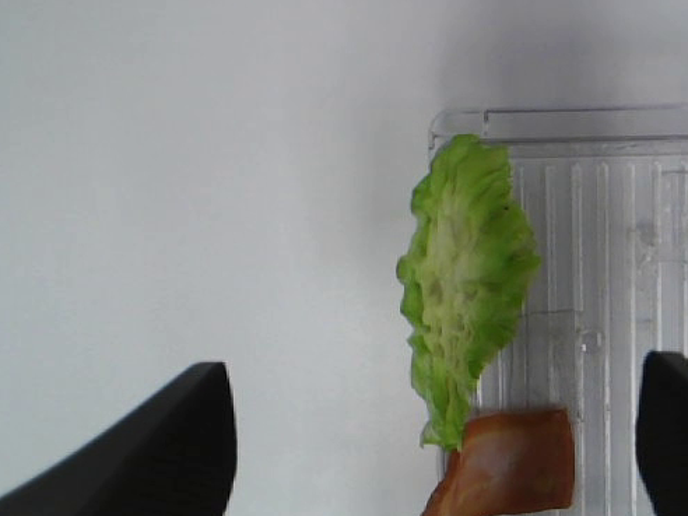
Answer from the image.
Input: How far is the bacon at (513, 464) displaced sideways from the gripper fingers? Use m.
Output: Right: 0.037 metres.
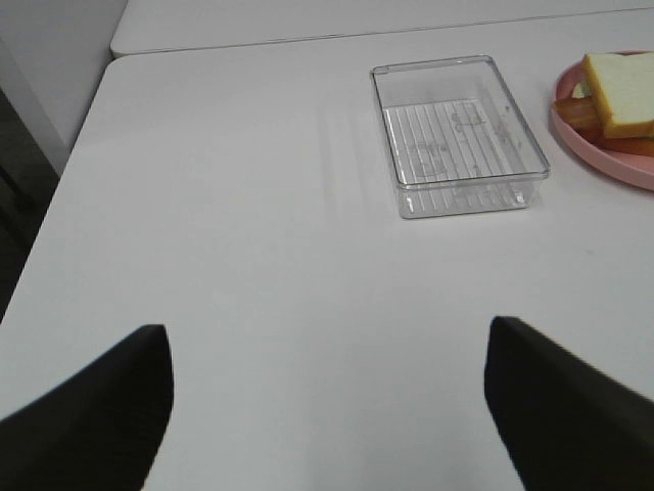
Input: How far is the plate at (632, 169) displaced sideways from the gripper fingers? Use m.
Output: Right: 0.283 metres.
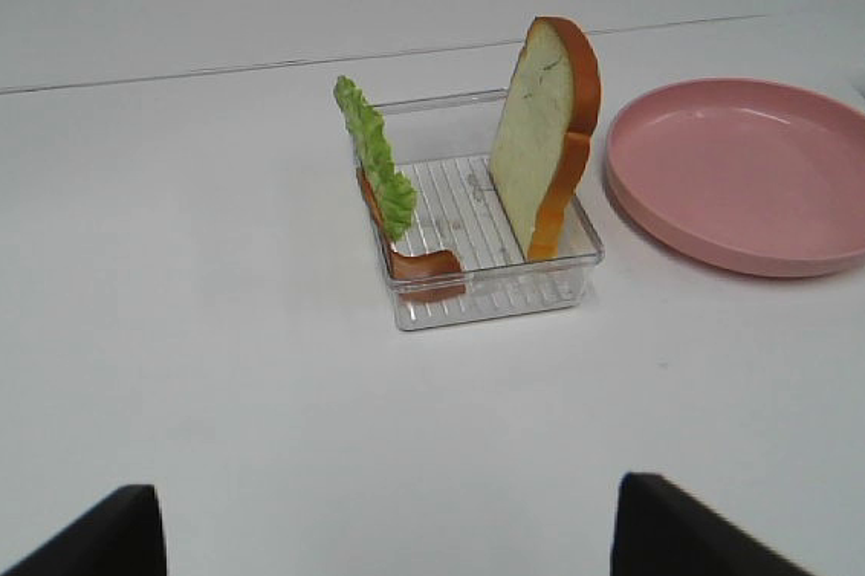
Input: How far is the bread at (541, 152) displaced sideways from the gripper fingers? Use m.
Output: Right: 0.105 metres.
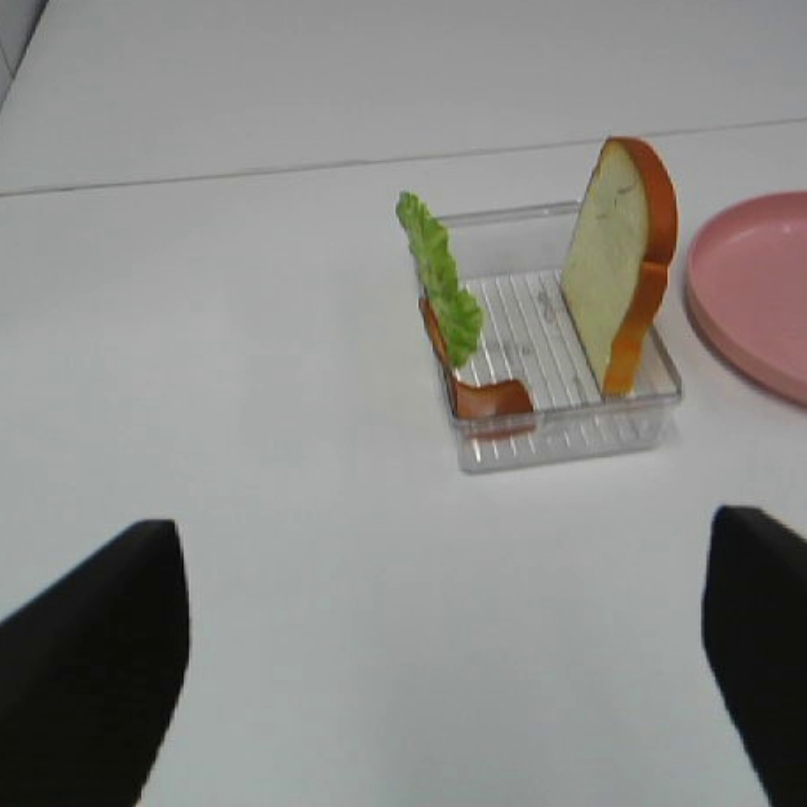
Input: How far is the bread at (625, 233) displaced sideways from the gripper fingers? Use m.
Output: Right: 0.113 metres.
